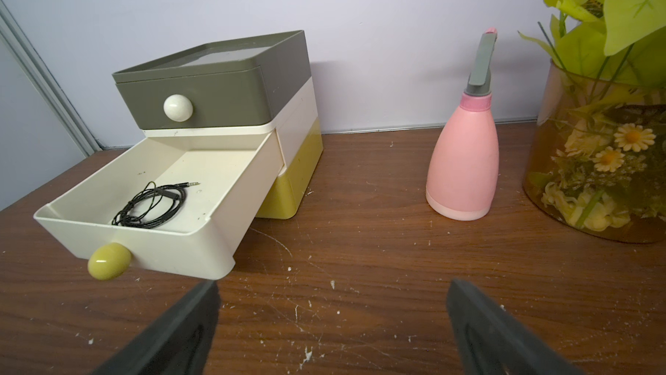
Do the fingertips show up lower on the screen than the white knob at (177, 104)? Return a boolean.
true
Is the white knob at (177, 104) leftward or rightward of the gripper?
left
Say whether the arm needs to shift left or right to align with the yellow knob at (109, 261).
left
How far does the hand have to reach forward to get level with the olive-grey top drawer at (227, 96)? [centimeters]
22.1
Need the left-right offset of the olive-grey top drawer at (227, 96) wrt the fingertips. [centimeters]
left by 11.4
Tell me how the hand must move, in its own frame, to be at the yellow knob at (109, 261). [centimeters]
left by 19.2, down by 8.9 and forward by 9.3
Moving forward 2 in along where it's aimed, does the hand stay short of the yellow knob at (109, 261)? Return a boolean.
true
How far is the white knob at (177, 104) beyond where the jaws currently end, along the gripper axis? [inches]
8.6
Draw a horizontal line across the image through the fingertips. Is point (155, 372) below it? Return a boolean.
true
